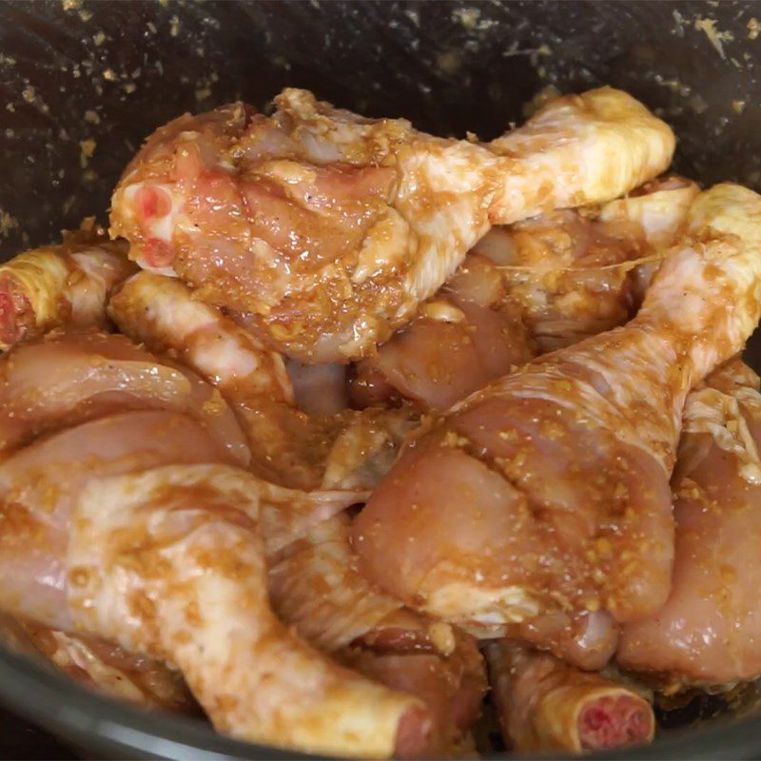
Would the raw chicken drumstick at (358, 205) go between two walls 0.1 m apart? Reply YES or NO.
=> YES
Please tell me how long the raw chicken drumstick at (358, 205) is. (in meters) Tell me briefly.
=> Maybe 0.125 m.
